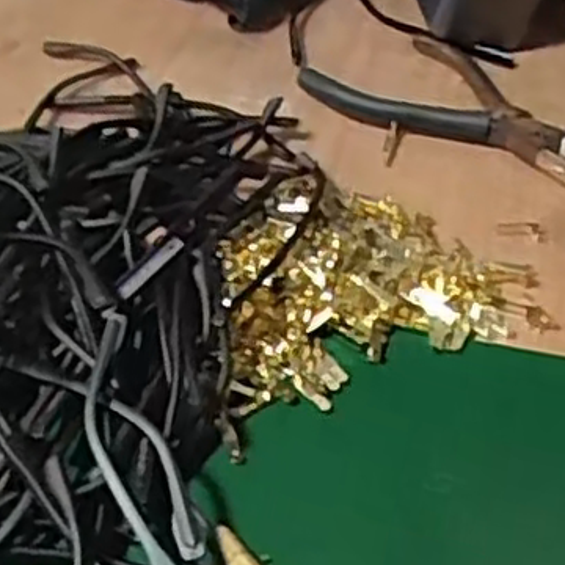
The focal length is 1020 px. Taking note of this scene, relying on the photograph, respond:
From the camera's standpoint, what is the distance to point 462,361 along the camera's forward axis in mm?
373

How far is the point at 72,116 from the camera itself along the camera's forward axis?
1.617 ft

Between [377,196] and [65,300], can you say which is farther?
[377,196]

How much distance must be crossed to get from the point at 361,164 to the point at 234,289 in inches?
4.31

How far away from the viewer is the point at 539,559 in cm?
31.8

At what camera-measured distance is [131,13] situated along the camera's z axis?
595mm

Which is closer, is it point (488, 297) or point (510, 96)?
point (488, 297)

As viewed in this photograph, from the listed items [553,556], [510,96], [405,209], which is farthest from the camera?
[510,96]

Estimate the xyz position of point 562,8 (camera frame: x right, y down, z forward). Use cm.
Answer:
(15.5, -15.1, 56.2)

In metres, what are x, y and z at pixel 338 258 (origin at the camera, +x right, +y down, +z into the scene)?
(0.022, -0.010, 0.406)

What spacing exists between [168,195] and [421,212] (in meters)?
0.108

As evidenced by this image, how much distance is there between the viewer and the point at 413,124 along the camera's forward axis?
481mm

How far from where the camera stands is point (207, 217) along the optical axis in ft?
1.394

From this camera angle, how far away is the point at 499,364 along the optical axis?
1.219ft

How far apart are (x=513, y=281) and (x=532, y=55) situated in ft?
0.596

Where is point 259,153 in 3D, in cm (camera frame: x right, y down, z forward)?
(-1.1, -6.0, 47.4)

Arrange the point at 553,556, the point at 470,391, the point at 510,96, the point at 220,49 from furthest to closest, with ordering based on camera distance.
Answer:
the point at 220,49 → the point at 510,96 → the point at 470,391 → the point at 553,556

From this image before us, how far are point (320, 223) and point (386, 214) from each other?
3.1 cm

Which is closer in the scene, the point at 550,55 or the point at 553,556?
the point at 553,556

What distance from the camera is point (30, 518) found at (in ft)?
1.029

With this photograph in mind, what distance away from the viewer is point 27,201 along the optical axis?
39.6 centimetres

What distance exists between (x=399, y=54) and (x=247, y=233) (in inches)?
6.64

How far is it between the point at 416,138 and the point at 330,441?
183mm
